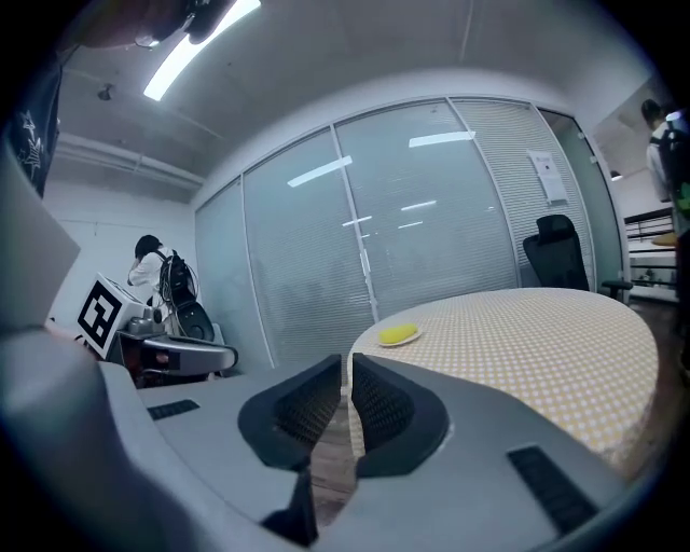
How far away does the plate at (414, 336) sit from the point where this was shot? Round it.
0.53 metres

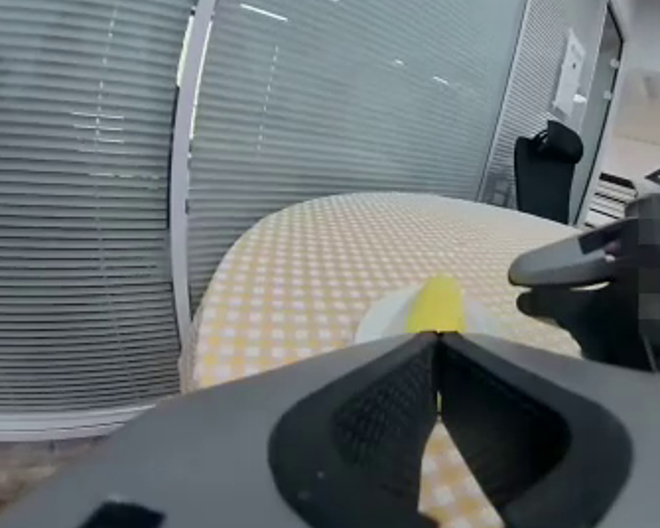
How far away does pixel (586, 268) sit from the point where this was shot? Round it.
0.16 metres

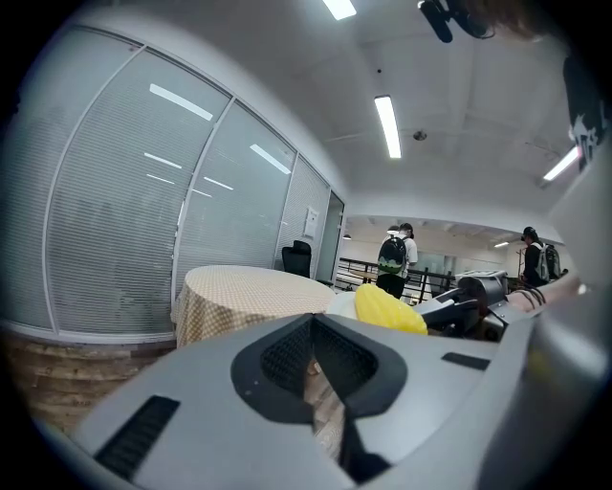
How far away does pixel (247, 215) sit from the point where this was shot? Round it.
1.42 metres

